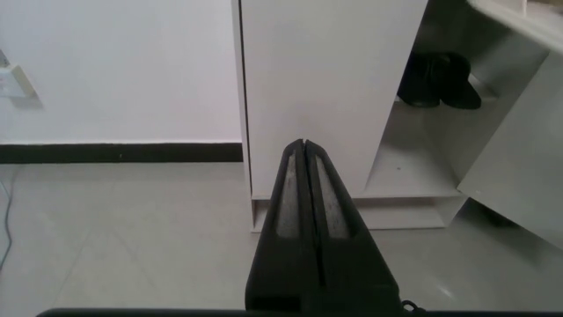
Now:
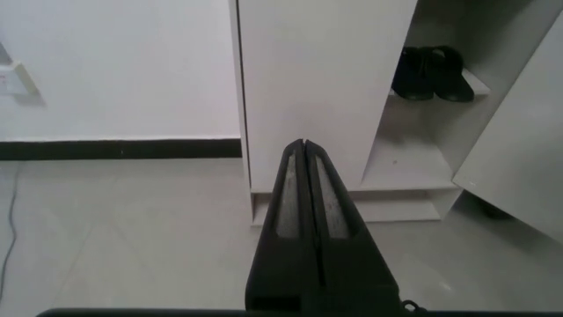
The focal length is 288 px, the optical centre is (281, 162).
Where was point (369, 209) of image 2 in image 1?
[373, 216]
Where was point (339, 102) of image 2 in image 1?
[343, 109]
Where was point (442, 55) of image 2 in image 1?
[448, 61]
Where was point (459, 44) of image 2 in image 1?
[465, 49]
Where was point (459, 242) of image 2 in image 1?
[464, 251]
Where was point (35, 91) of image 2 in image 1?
[33, 93]
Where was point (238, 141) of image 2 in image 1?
[239, 145]
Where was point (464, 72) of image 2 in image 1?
[471, 78]
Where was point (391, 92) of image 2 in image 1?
[396, 98]
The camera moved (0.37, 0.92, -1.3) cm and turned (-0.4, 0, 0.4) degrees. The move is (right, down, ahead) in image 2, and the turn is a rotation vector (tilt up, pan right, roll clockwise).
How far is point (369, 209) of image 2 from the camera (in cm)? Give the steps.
In image 1: (373, 216)
Lens distortion: small
Corrected for the turn = (373, 216) rotated by (0.4, 0, -0.4) degrees = (373, 213)
Disparity in x = 373 − 369 = 4 px, too small to triangulate
Depth ≈ 72.0 cm
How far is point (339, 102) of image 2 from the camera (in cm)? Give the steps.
In image 1: (343, 109)
Lens distortion: small
Corrected for the turn = (343, 109) rotated by (0.4, 0, -0.4) degrees = (343, 106)
Disparity in x = 343 − 339 = 4 px, too small to triangulate
Depth ≈ 46.0 cm
